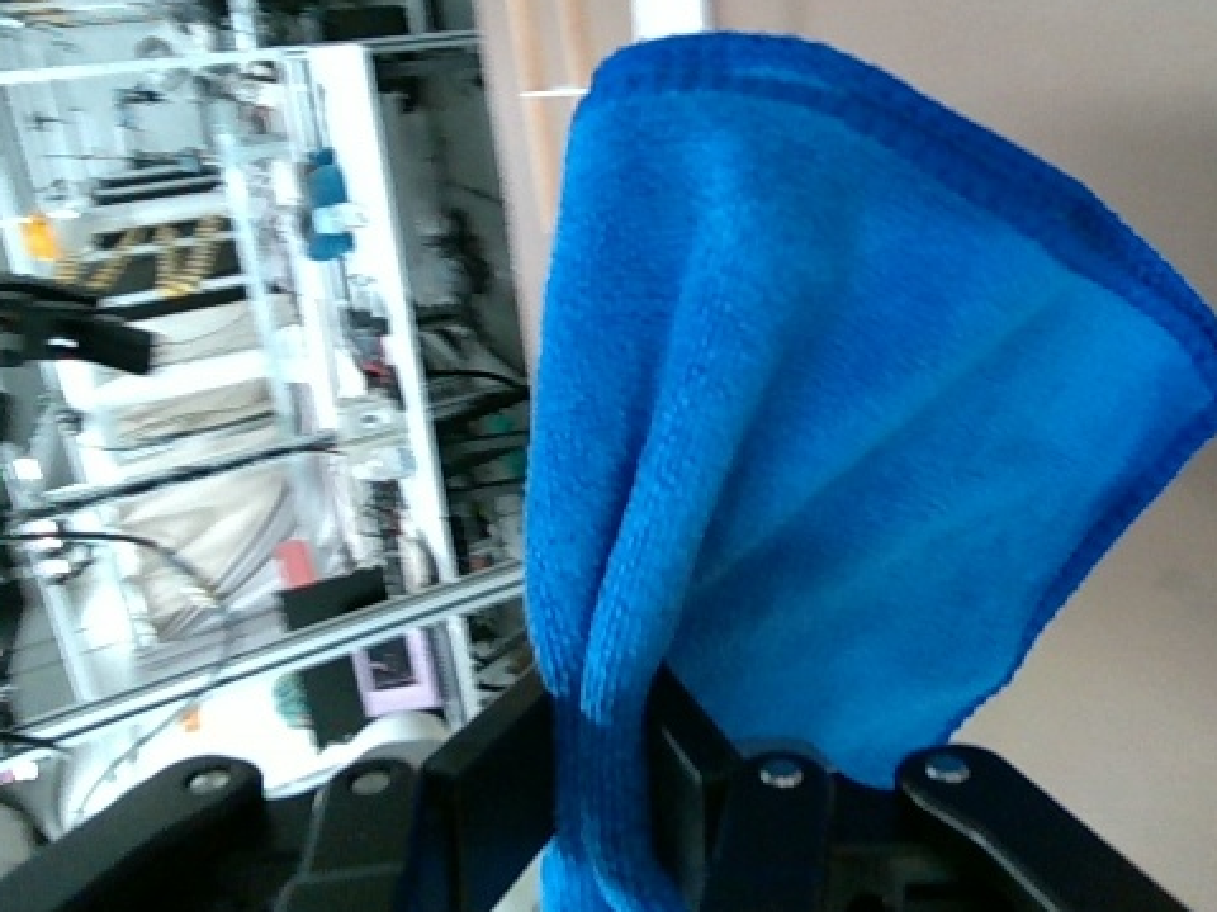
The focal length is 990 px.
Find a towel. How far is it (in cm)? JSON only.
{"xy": [868, 373], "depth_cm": 14.5}
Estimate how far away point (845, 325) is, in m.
0.14
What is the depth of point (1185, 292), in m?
0.15
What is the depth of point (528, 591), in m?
0.14
